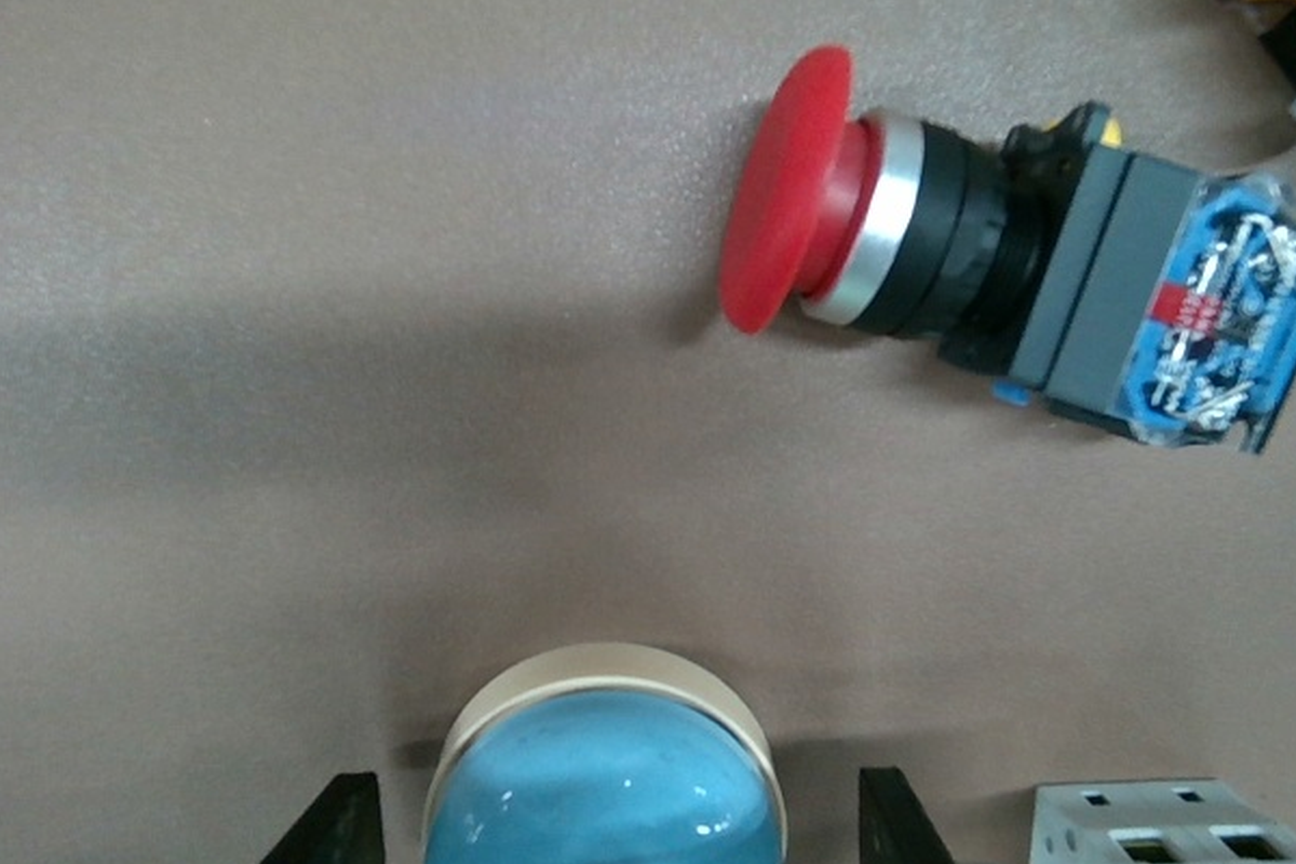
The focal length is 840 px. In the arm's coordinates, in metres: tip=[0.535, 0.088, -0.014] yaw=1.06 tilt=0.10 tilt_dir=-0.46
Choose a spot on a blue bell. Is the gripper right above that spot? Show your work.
Blue bell: pixel (608, 839)
Spot straight below the gripper: (619, 787)
Error right in the image: about 0.001 m
Error up in the image: about 0.017 m (measured parallel to the ground, though from here the point appears below the landing spot)
Image right, in the arm's axes = (cos(yaw), sin(yaw)) = (cos(1.06), sin(1.06)) = (0.489, 0.872)
Image up, in the arm's axes = (-sin(yaw), cos(yaw)) = (-0.872, 0.489)
Move = error right * image right + error up * image up = 0.001 * (0.489, 0.872) + 0.017 * (-0.872, 0.489) = (-0.014, 0.009) m
Goal = tip + move = (0.535, 0.088) + (-0.014, 0.009) = (0.521, 0.097) m
Length of the move = sqrt((-0.014)^2 + 0.009^2) = 0.017 m
Lined up (within 0.02 m)? 0.017 < 0.02, so yes
